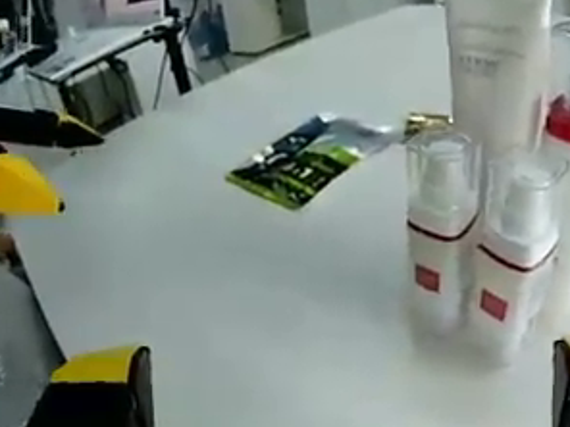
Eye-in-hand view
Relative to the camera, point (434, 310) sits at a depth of 20.2 cm.
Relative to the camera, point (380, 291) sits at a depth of 26.0 cm.
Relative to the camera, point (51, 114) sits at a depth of 29.8 cm.
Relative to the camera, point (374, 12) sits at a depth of 247.1 cm.
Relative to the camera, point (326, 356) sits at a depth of 23.0 cm.
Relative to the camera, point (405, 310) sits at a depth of 24.2 cm.
